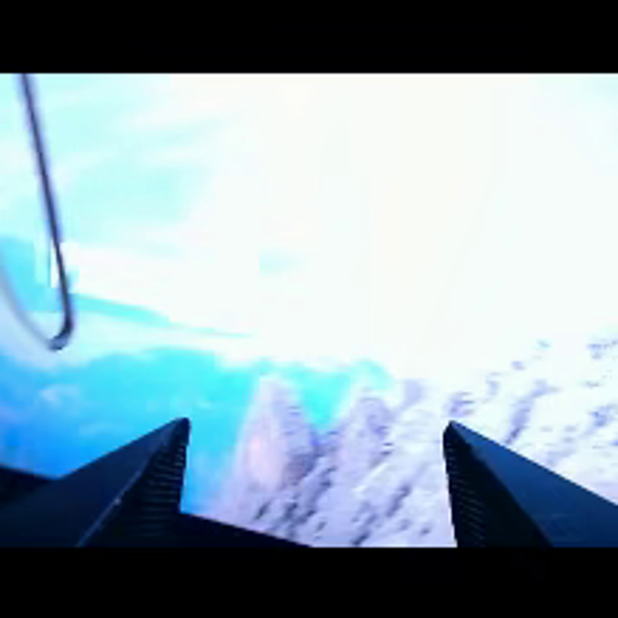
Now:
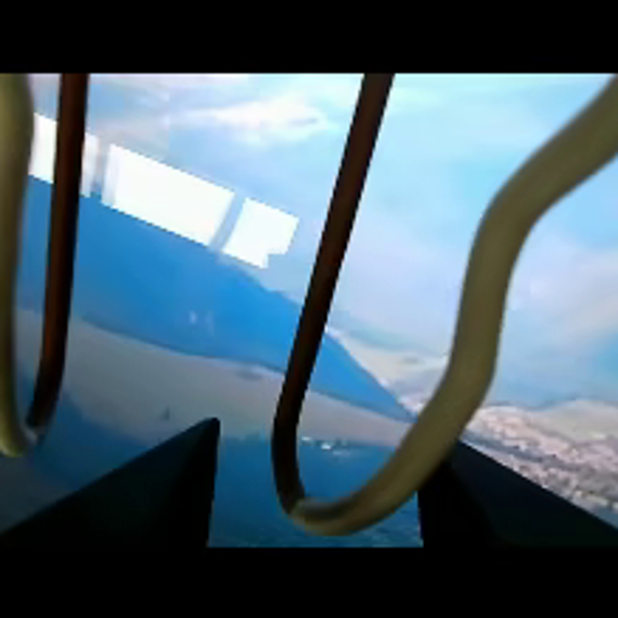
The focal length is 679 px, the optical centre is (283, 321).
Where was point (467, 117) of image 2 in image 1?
[145, 141]
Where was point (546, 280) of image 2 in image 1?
[207, 223]
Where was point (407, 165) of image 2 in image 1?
[123, 175]
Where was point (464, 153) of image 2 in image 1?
[149, 161]
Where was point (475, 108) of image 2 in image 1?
[148, 136]
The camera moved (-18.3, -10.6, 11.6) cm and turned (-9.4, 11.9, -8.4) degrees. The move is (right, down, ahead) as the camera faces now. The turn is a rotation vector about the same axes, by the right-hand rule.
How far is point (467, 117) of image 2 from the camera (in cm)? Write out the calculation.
Match in image 1: (145, 141)
Lens distortion: small
Corrected for the turn = (145, 141) rotated by (9.4, -11.9, 8.4) degrees = (16, -34)
Parallax in x = 16 - 467 = -451 px
Pixels from centre = 16 - 283 = -267 px
Depth = (focal length * move right - pixels from centre * move ahead) / parallax = (679 * (-18.3) - (-267) * 11.6) / (-451) = (-12425.7 - (-3097.2)) / (-451) = -9328.5 / (-451) = 20.7 cm
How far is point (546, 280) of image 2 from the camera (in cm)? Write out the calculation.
Match in image 1: (207, 223)
Lens distortion: small
Corrected for the turn = (207, 223) rotated by (9.4, -11.9, 8.4) degrees = (78, 76)
Parallax in x = 78 - 546 = -468 px
Pixels from centre = 78 - 283 = -205 px
Depth = (focal length * move right - pixels from centre * move ahead) / parallax = (679 * (-18.3) - (-205) * 11.6) / (-468) = (-12425.7 - (-2378)) / (-468) = -10047.7 / (-468) = 21.5 cm
